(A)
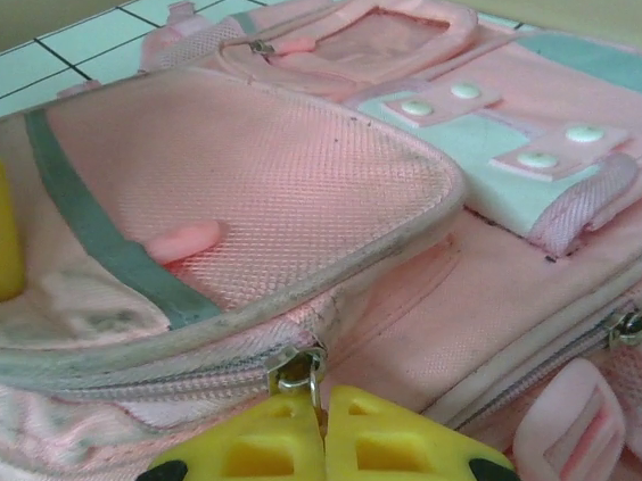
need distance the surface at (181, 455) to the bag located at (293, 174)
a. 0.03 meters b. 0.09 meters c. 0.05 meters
b

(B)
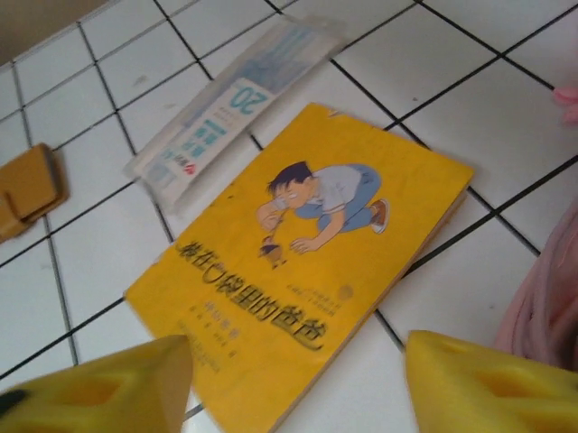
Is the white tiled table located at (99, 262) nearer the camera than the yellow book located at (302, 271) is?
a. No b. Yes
a

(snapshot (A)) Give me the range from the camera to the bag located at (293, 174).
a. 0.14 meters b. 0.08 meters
a

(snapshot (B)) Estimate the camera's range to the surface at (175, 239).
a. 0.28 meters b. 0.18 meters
a

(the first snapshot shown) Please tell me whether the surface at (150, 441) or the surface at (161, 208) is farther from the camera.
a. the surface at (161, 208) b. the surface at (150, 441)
a

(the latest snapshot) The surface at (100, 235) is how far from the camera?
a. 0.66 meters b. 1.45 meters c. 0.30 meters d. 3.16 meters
c

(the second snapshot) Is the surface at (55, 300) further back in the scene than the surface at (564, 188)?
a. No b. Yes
b

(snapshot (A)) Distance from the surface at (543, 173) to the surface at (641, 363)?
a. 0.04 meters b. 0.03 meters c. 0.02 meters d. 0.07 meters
d

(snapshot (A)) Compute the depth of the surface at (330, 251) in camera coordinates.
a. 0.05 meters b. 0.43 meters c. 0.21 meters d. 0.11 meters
d

